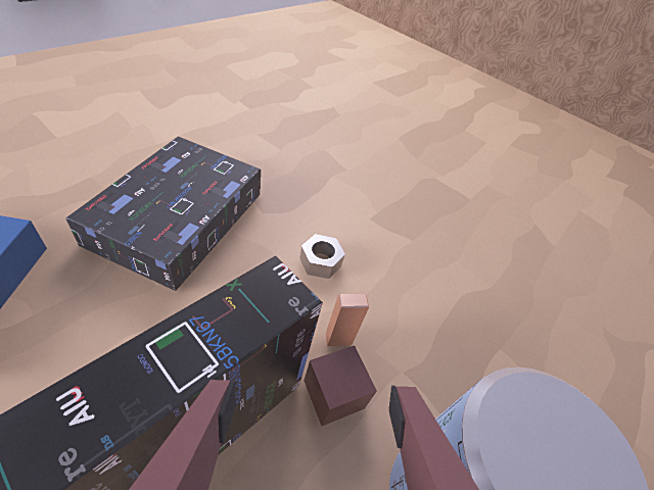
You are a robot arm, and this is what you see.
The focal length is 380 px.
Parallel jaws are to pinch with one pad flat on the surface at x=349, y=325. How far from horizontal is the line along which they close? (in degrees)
0
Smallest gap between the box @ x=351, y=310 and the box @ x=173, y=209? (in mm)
116
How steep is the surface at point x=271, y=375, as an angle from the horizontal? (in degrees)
90
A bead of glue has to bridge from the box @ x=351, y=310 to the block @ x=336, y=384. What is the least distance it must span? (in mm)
15
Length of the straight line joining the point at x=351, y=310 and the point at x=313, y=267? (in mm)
77
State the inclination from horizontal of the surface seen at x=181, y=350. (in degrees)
0
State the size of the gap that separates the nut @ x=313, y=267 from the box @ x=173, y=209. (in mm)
68
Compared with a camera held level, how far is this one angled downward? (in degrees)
47
